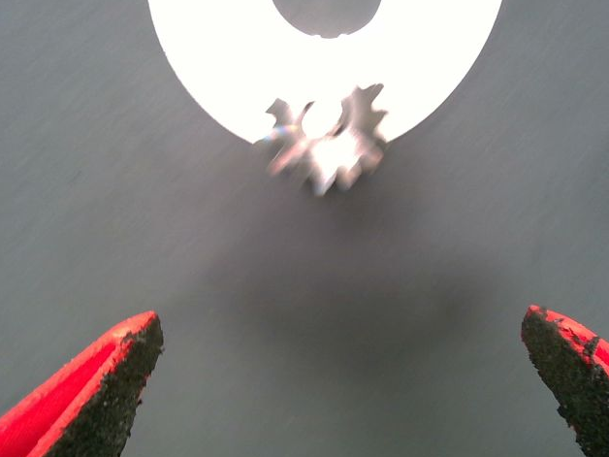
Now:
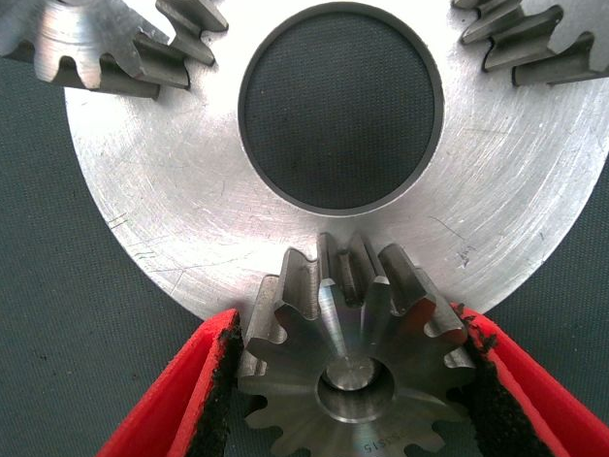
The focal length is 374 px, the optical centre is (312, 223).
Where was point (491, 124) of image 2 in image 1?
out of view
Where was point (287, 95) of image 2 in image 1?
out of view
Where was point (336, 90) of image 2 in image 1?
out of view
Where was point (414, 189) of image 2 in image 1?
[370, 27]
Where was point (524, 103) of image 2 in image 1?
out of view
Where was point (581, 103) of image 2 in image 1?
out of view
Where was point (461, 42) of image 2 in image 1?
out of view
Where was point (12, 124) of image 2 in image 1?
out of view
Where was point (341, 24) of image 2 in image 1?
out of view
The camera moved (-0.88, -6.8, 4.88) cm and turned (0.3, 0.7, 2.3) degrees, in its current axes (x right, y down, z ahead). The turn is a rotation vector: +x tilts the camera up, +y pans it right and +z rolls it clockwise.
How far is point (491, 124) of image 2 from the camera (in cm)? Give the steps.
Same point in image 1: out of view, so can't triangulate
Estimated depth ≈ 9.2 cm
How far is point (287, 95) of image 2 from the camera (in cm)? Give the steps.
Same point in image 1: out of view, so can't triangulate
Estimated depth ≈ 9.5 cm
